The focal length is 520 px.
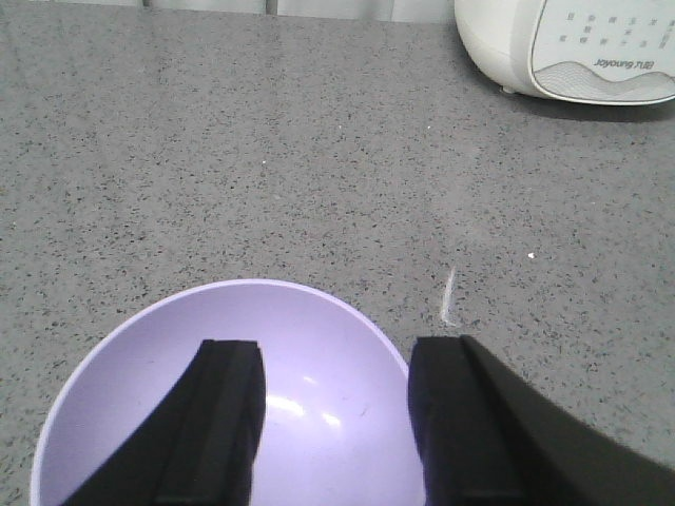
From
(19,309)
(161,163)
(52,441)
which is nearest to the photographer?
(52,441)

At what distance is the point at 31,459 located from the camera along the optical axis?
23.0cm

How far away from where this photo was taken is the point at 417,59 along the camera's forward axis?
505mm

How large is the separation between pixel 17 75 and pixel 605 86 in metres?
0.483

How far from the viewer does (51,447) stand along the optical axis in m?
0.179

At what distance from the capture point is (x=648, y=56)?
39.6 centimetres

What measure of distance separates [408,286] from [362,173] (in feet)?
0.348

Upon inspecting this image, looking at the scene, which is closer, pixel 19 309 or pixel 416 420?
pixel 416 420

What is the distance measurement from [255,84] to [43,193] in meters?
0.194

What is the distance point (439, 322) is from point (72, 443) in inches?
7.27

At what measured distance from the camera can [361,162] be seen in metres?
0.388

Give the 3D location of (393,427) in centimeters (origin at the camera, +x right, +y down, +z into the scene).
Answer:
(2.2, 7.4, 20.2)

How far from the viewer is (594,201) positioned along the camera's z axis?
0.370 meters

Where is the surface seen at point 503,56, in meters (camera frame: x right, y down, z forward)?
(0.135, -0.146, 0.427)

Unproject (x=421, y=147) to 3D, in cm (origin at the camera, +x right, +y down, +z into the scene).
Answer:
(6.6, -6.9, 40.6)

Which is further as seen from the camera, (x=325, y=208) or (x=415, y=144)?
(x=415, y=144)

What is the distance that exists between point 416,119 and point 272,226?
0.556 feet

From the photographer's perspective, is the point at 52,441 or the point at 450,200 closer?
the point at 52,441

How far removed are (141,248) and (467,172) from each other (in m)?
0.231

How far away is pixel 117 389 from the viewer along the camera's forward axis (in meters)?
0.210

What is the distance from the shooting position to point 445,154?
0.401 meters

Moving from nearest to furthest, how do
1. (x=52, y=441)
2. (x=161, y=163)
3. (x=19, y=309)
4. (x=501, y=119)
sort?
(x=52, y=441) → (x=19, y=309) → (x=161, y=163) → (x=501, y=119)

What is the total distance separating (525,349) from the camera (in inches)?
11.10
